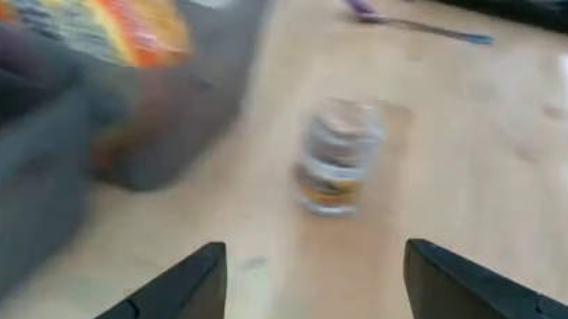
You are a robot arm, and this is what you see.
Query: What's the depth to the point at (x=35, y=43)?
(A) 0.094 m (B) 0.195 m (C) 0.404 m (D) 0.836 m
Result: B
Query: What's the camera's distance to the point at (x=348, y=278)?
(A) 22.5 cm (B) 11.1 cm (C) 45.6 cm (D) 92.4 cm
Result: A
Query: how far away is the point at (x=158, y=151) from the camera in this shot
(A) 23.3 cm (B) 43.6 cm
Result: A
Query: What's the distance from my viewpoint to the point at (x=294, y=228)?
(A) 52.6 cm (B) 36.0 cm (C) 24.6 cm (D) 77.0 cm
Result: C
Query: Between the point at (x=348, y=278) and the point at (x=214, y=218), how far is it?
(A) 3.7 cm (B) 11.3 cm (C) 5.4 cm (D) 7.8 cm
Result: D
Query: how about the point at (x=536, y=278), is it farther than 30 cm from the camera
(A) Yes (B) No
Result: B
